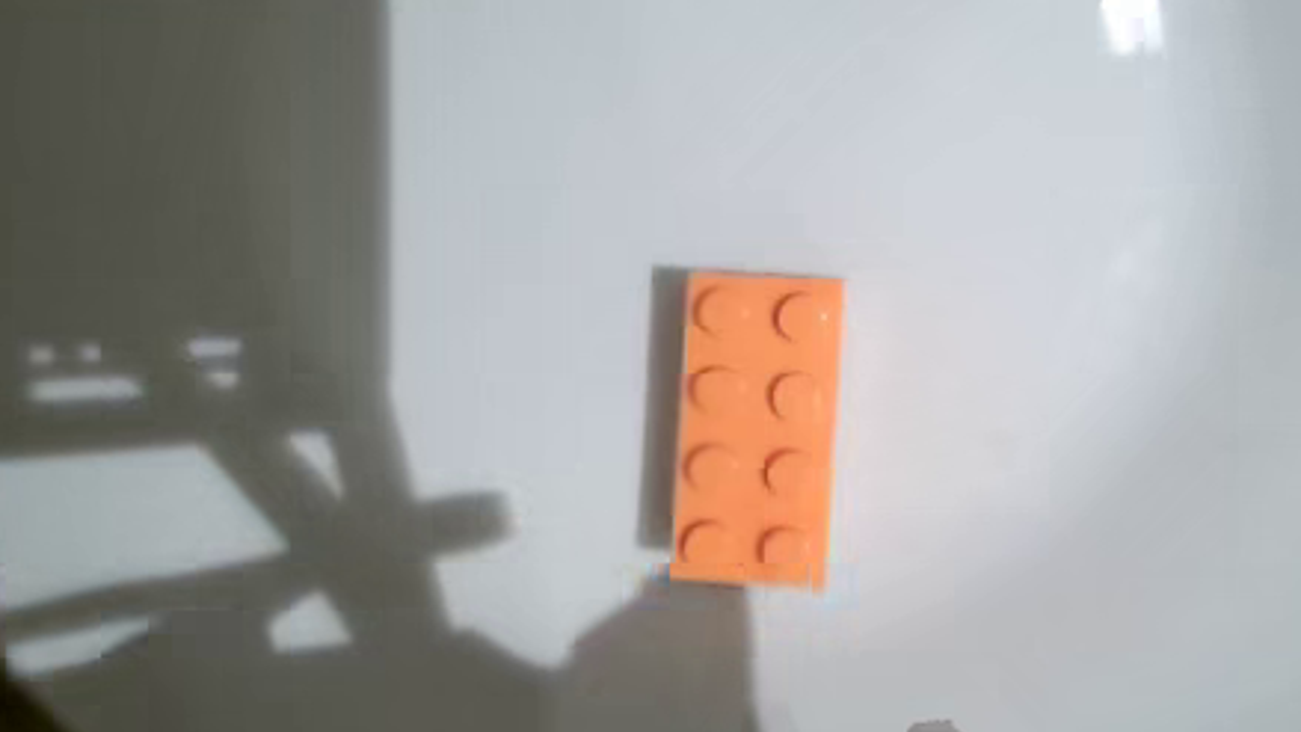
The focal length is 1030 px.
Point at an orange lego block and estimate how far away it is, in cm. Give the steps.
Location: (760, 425)
Edges: (746, 585), (767, 278)
Apparent size = sqrt((767 - 746)^2 + (585 - 278)^2) = 308 px
True size: about 3.6 cm
Depth = focal length * true size / apparent size = 1030 * 3.6 / 308 = 12.0 cm
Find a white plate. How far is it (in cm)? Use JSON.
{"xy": [1213, 176], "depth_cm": 12.6}
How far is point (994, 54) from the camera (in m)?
0.129
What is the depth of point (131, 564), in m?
0.117
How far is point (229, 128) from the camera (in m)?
0.125
